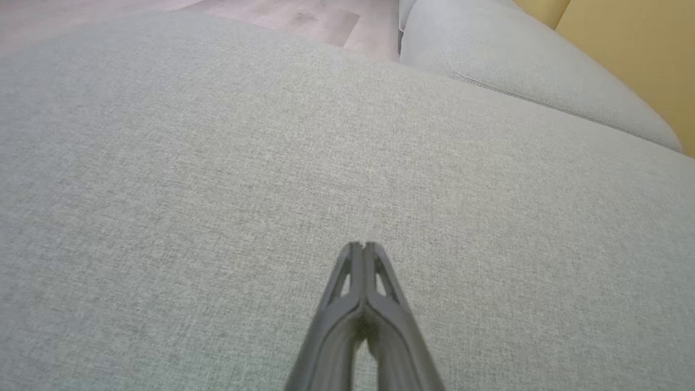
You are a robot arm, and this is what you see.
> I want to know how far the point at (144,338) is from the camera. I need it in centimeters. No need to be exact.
14 cm.
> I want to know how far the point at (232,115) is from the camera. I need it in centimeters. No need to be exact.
25 cm.
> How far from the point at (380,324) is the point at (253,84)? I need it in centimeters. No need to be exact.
27 cm.
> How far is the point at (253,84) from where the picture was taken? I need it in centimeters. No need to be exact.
29 cm.
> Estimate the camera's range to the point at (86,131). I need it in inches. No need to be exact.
8 in.
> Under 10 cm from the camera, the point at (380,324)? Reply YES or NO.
YES.
